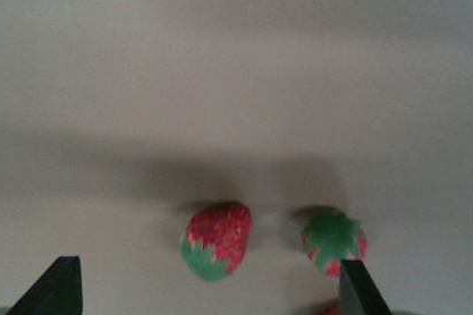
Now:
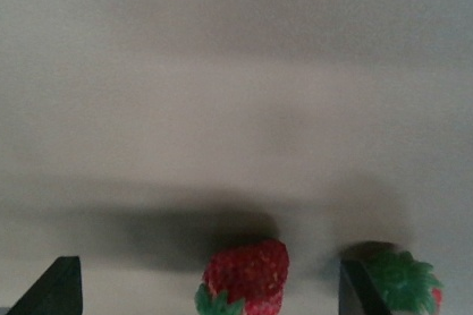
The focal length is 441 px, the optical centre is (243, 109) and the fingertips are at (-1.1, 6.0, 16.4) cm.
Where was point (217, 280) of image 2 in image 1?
[195, 234]
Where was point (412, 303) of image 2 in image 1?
[339, 248]
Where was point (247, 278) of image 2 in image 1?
[218, 231]
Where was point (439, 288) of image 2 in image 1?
[364, 238]
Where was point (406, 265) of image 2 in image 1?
[339, 221]
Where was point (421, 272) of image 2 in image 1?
[350, 226]
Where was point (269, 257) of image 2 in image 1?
[235, 217]
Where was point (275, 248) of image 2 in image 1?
[240, 210]
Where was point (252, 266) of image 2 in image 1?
[221, 223]
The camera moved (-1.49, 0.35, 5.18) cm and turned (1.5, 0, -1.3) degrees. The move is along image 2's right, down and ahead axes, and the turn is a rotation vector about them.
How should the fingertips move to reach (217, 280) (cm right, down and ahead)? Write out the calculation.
In image 1: (195, 234)
Lens distortion: small
Corrected for the turn = (195, 234) rotated by (-1.5, 0, 1.3) degrees = (192, 245)
Disparity in y = 245 - 280 = -35 px
Pixels from centre = 245 - 109 = 136 px
Depth = (focal length * move down - pixels from centre * move ahead) / disparity = (441 * 0.35 - 136 * 5.18) / (-35) = (154.35 - 704.48) / (-35) = -550.13 / (-35) = 15.7 cm
Right of the camera = (x - centre x) * depth / focal length = (217 - 243) * 15.7 / 441 = -0.9 cm
Down from the camera = (y - centre y) * depth / focal length = (280 - 109) * 15.7 / 441 = 6.1 cm
From the fingertips = (right, down, depth) - fingertips = (-0.9, 6.1, 15.7) - (-1.1, 6.0, 16.4) = (0.2, 0.1, -0.7) cm
Is that point where the fingertips would close? yes
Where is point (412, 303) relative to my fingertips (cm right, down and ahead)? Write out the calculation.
In image 1: (339, 248)
Lens distortion: small
Corrected for the turn = (339, 248) rotated by (-1.5, 0, 1.3) degrees = (337, 263)
Disparity in x = 337 - 412 = -75 px
Pixels from centre = 337 - 243 = 94 px
Depth = (focal length * move right - pixels from centre * move ahead) / disparity = (441 * (-1.49) - 94 * 5.18) / (-75) = (-657.09 - 486.92) / (-75) = -1144.01 / (-75) = 15.3 cm
Right of the camera = (x - centre x) * depth / focal length = (412 - 243) * 15.3 / 441 = 5.9 cm
Down from the camera = (y - centre y) * depth / focal length = (303 - 109) * 15.3 / 441 = 6.7 cm
From the fingertips = (right, down, depth) - fingertips = (5.9, 6.7, 15.3) - (-1.1, 6.0, 16.4) = (7.0, 0.7, -1.1) cm
Is that point where the fingertips would close? no
